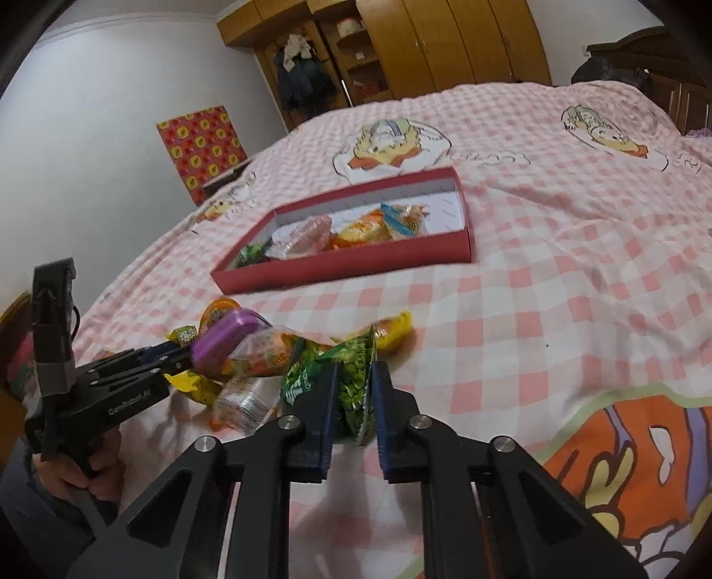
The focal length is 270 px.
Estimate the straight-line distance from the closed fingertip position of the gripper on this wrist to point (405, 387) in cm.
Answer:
2.7

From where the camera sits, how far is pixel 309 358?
132mm

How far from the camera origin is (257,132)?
2.46 meters

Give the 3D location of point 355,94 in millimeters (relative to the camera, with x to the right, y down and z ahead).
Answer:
(-16, -2259, 2427)

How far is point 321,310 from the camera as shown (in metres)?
0.20

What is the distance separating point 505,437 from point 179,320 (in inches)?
12.94

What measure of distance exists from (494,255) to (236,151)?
273.9cm

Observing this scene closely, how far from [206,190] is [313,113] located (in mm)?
1668

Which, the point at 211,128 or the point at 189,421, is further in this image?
the point at 211,128

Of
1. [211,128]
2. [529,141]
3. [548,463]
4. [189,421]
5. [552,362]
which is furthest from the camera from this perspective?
[211,128]

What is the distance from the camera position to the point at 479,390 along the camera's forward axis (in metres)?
0.12

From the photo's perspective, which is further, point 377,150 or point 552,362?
point 377,150

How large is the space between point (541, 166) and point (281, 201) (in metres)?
0.47

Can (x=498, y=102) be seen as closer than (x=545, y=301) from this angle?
No

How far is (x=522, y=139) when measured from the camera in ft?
1.35

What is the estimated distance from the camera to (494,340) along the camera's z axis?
0.436ft

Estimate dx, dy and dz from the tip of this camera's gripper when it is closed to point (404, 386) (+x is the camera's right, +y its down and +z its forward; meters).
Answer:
(0.024, 0.009, 0.007)

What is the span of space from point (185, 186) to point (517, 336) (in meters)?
2.27

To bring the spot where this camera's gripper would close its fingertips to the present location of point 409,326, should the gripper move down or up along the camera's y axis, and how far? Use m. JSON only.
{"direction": "up", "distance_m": 0.021}

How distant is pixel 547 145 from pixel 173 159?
2.24m

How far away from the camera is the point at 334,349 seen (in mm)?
126

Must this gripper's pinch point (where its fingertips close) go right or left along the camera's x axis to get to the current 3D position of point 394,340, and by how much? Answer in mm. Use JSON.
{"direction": "right", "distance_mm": 20}

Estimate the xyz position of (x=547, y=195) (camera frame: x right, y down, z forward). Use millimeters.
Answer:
(217, -118, 241)

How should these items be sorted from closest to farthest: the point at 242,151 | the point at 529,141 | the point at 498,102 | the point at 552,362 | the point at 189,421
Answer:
the point at 552,362 < the point at 189,421 < the point at 529,141 < the point at 498,102 < the point at 242,151

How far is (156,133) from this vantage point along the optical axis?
133.7cm

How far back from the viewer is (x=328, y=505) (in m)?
0.10

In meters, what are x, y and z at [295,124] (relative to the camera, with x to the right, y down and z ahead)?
(-0.782, -2.212, 2.919)
